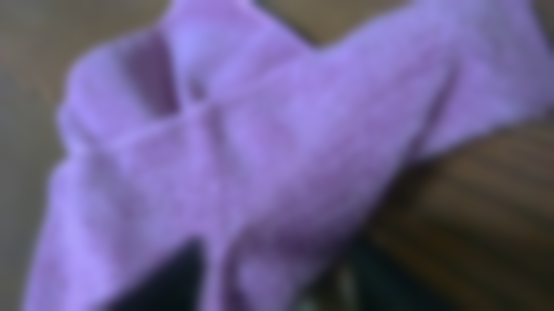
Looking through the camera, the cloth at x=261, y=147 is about 13 centimetres away.
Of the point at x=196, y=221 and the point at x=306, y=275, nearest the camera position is the point at x=306, y=275.
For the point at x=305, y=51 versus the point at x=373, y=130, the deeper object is the point at x=305, y=51.
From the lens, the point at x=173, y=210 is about 14 centimetres away.
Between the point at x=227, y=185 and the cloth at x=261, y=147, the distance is 2 centimetres.
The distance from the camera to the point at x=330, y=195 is 10 centimetres.
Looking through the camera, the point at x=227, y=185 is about 13 centimetres away.
